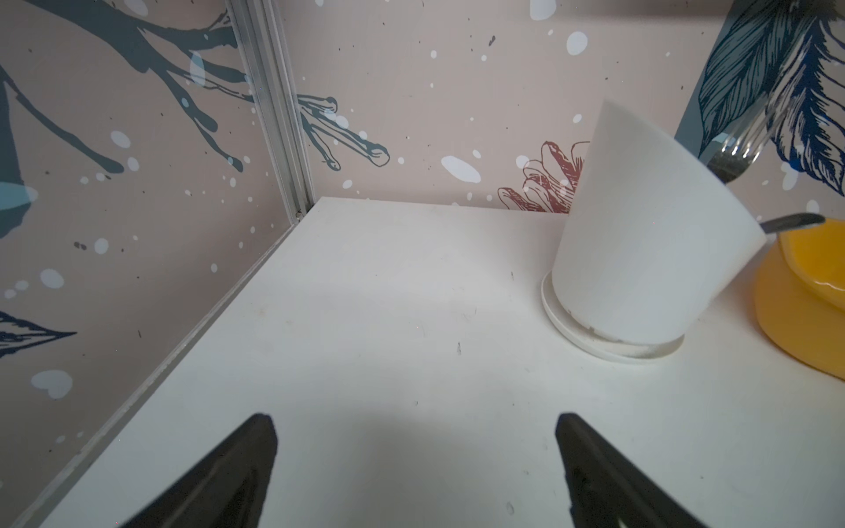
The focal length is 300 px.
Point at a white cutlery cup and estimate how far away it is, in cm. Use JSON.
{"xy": [641, 256], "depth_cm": 19.3}
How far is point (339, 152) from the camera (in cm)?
45.2
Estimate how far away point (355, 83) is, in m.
0.40
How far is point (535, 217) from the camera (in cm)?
42.9
